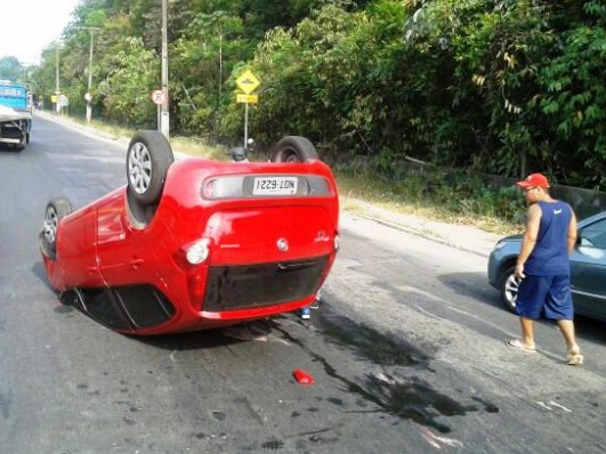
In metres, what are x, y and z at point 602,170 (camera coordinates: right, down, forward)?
(5.35, -1.01, 11.95)

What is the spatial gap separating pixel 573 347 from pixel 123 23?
60053mm

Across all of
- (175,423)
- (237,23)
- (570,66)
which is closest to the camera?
(175,423)

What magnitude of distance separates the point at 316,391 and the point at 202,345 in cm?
122

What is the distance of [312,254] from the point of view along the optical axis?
16.4 feet

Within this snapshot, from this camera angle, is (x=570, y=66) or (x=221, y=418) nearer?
(x=221, y=418)

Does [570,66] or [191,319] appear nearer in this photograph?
[191,319]

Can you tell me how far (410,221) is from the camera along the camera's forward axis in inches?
517

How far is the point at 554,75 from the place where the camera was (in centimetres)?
1167

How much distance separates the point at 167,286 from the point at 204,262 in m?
0.41

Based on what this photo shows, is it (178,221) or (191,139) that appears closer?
(178,221)

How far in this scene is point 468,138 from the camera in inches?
606

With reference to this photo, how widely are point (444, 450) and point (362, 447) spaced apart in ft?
1.58

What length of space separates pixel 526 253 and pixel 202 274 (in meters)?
2.76

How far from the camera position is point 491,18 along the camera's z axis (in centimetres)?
1258

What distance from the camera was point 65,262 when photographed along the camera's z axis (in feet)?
19.8

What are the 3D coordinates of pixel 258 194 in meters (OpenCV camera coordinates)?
(-0.31, -0.23, 4.59)

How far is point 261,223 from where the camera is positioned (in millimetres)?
4636

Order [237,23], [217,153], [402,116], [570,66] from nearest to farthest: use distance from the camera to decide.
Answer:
[570,66], [402,116], [217,153], [237,23]

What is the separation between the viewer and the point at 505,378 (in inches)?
201

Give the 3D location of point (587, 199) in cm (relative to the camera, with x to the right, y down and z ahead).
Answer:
(500, -49, 1175)

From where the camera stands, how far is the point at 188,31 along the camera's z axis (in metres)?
37.1

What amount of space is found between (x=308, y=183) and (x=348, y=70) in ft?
46.9
